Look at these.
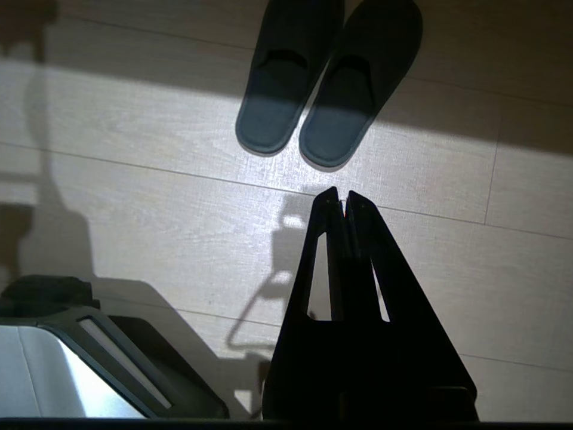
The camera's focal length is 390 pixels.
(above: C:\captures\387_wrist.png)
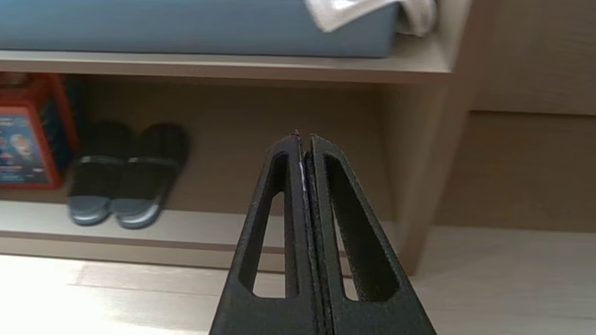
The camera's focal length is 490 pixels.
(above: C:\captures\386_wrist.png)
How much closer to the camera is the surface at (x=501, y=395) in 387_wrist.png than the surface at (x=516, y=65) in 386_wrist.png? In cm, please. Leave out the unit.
63.6
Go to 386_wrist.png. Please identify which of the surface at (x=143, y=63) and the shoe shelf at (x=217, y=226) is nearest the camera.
surface at (x=143, y=63)
